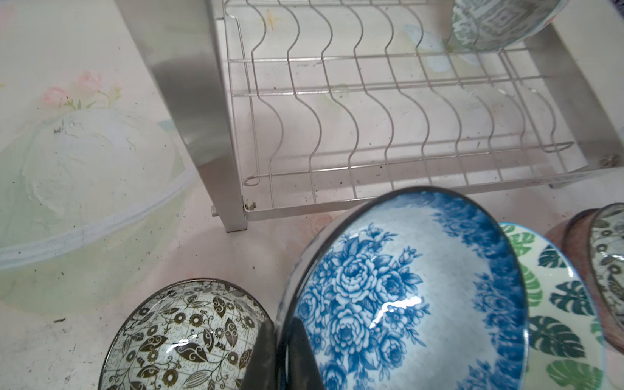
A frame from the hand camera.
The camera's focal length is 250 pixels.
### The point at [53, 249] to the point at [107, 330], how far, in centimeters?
around 8.8 centimeters

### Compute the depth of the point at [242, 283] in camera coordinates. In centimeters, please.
around 23.4 centimeters

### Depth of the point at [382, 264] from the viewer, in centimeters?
around 14.1 centimeters

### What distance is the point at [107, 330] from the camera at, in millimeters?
around 200 millimeters

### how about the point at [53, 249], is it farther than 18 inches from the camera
no

